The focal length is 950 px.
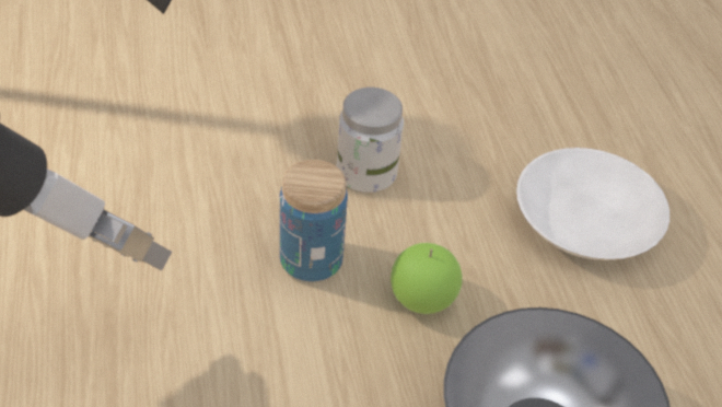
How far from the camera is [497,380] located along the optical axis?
0.85 metres

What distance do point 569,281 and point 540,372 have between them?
129 millimetres

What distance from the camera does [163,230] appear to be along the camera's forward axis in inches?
38.11

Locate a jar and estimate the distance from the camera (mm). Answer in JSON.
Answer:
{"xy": [370, 139], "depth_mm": 963}

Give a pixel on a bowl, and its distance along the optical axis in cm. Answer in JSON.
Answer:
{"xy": [593, 204], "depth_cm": 102.7}

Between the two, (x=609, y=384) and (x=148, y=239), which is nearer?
(x=148, y=239)

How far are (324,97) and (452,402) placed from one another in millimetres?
457

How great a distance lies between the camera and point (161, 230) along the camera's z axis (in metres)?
0.97

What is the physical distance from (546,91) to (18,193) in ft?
2.29

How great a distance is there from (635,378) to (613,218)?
0.24m

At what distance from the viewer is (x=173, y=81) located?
3.706 feet

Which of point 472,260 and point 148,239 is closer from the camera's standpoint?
point 148,239

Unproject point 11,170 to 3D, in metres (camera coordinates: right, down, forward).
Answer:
(-0.236, -0.023, 0.642)

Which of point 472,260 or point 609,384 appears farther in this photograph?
point 472,260

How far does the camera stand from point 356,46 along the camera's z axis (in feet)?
3.93

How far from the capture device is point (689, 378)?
88.3 centimetres

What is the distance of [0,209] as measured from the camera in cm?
65.9

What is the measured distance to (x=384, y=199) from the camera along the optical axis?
1018 mm

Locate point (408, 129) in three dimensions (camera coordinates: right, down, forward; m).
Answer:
(0.055, -0.085, 1.097)
